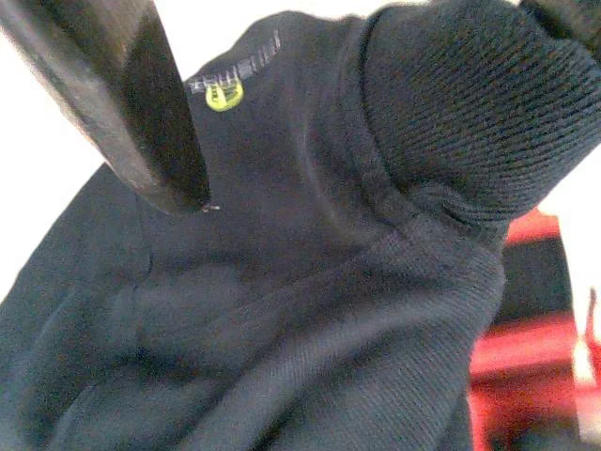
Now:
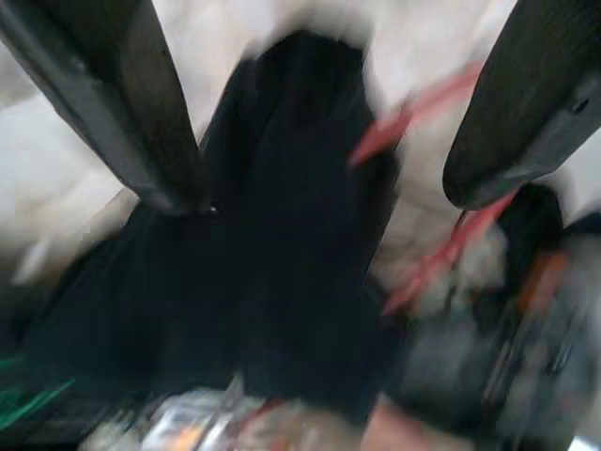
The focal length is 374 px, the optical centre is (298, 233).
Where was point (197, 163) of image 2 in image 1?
on the gripper
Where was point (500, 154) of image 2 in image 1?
on the gripper
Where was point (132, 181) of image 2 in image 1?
on the gripper
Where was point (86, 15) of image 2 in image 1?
on the gripper
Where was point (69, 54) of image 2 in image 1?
on the gripper
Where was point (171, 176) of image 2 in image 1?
on the gripper
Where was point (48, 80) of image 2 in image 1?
on the gripper
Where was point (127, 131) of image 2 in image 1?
on the gripper
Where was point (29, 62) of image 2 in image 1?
on the gripper
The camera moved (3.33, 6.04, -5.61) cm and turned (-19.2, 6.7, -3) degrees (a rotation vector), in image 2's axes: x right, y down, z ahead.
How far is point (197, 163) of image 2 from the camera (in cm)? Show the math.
Match in image 1: it moves with the camera, so can't triangulate
Depth ≈ 9.5 cm
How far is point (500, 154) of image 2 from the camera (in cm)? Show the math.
Match in image 1: it moves with the camera, so can't triangulate
Depth ≈ 7.6 cm
